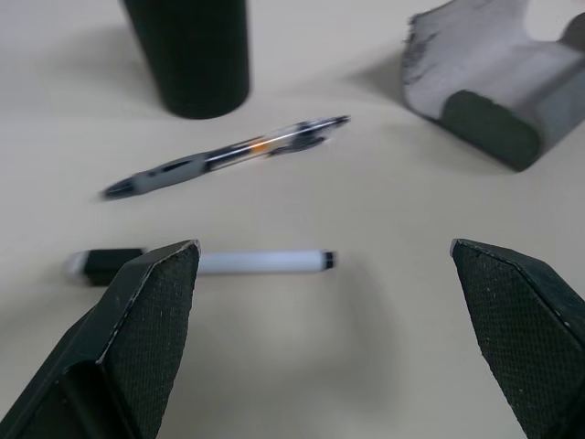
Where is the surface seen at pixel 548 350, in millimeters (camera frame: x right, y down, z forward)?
(46, 23, 63)

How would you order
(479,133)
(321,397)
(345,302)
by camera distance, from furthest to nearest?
1. (479,133)
2. (345,302)
3. (321,397)

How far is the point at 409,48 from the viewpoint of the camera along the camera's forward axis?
0.208 meters

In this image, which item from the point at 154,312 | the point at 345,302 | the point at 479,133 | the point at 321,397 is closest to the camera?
the point at 154,312

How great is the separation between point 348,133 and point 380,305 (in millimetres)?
115

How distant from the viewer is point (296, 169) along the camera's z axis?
0.202 m

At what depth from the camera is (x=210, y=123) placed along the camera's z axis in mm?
227

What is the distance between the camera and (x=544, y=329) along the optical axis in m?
0.064

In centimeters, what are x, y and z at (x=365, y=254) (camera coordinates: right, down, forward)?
(3.2, 1.5, 16.2)

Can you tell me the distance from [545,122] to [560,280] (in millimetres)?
144

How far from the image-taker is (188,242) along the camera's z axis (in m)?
0.098

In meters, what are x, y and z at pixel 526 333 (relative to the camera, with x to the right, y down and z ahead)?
(0.046, 0.022, 0.070)

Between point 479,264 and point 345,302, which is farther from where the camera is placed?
point 345,302

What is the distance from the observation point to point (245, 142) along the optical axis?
7.85 inches

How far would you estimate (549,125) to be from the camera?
0.179 meters

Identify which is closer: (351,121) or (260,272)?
(260,272)

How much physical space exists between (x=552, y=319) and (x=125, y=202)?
7.27 inches

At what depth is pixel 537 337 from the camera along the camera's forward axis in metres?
0.066

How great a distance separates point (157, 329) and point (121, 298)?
0.036 feet

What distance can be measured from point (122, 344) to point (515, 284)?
76 mm

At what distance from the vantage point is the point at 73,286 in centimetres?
15.8

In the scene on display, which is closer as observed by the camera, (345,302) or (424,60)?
(345,302)

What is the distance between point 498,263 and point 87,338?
0.272 ft
